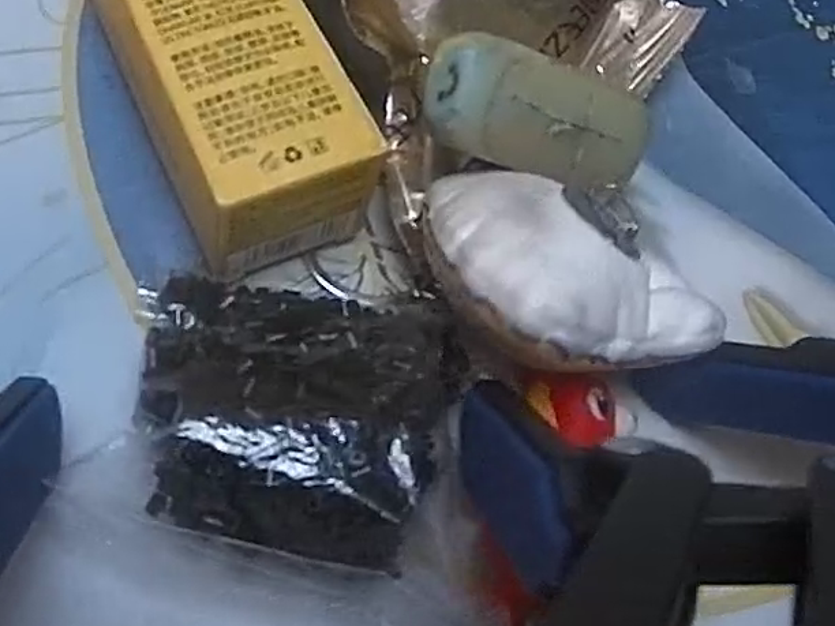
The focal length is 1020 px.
The yellow box near 265,135 stays where it is. Does the black speckled packet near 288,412 need to move up or down in the image to get there?

Up

Assess: is the black speckled packet narrow enough for a finger spread of 90 mm?

Yep

